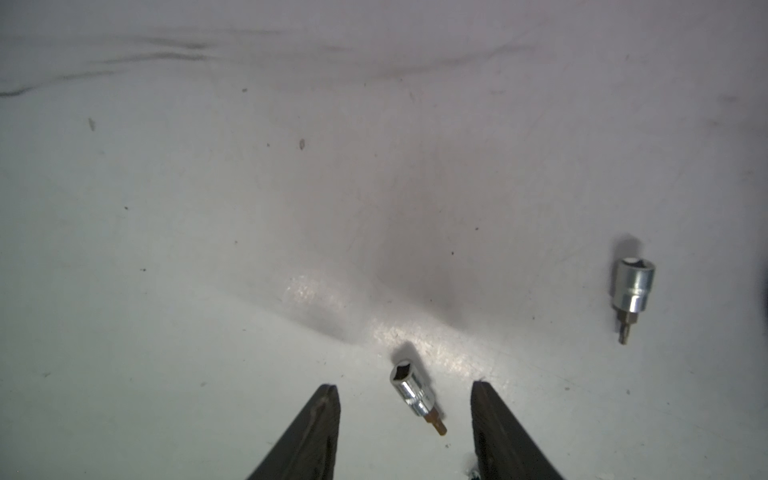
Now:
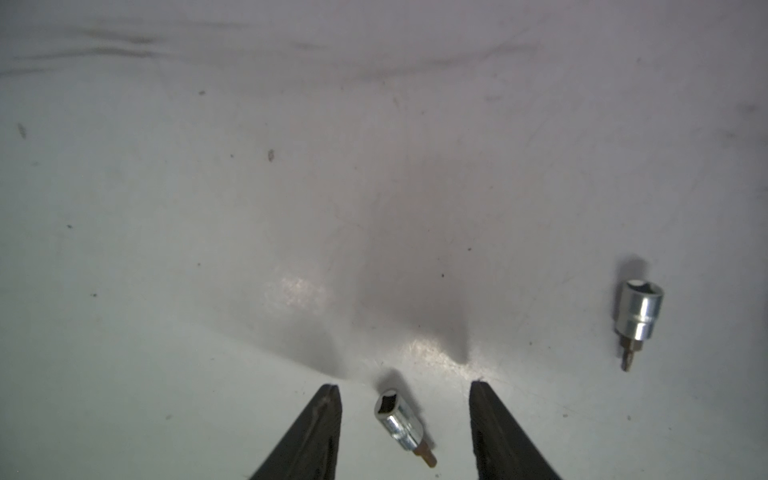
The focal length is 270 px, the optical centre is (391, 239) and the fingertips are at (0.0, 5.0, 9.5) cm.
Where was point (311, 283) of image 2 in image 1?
[334, 260]
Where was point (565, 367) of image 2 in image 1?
[566, 341]
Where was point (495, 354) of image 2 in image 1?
[500, 328]
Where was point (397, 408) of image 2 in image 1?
[411, 375]
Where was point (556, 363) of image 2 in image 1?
[557, 337]
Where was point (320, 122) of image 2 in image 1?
[345, 115]
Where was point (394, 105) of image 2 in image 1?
[410, 99]
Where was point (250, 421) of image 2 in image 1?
[274, 391]
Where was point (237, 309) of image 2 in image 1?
[267, 283]
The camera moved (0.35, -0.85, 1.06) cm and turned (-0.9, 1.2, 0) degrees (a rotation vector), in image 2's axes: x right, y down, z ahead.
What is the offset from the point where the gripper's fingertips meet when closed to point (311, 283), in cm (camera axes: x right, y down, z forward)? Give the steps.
Match in image 1: (334, 260)
Lens distortion: small
Without the rotation = (334, 260) rotated by (0.9, -1.2, 0) degrees = (328, 256)
Disparity in y = 256 − 283 = -27 px
Pixels from centre = 256 − 239 = 17 px
Depth = (focal length × move down − pixels from centre × move ahead) ÷ disparity = (270 × (-0.85) − 17 × 1.06) ÷ (-27) = (-229.5 − 18.02) ÷ (-27) = -247.52 ÷ (-27) = 9.2 cm
Right of the camera = (x − centre x) × depth ÷ focal length = (311 − 391) × 9.2 ÷ 270 = -2.7 cm
Down from the camera = (y − centre y) × depth ÷ focal length = (283 − 239) × 9.2 ÷ 270 = 1.5 cm
Offset = (right, down, depth) − fingertips = (-2.7, 1.5, 9.2) − (0.0, 5.0, 9.5) = (-2.7, -3.5, -0.3) cm
Would closing now pinch that exact spot? no
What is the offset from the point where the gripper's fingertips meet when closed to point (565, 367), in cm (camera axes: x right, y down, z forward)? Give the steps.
Match in image 1: (566, 341)
Lens distortion: small
Without the rotation = (566, 341) rotated by (0.9, -1.2, 0) degrees = (557, 335)
Disparity in y = 335 − 367 = -32 px
Pixels from centre = 335 − 239 = 96 px
Depth = (focal length × move down − pixels from centre × move ahead) ÷ disparity = (270 × (-0.85) − 96 × 1.06) ÷ (-32) = (-229.5 − 101.76) ÷ (-32) = -331.26 ÷ (-32) = 10.4 cm
Right of the camera ≈ 6.7 cm
Down from the camera ≈ 4.6 cm
Offset = (right, down, depth) − fingertips = (6.7, 4.6, 10.4) − (0.0, 5.0, 9.5) = (6.7, -0.4, 0.9) cm
Would closing now pinch that exact spot? no
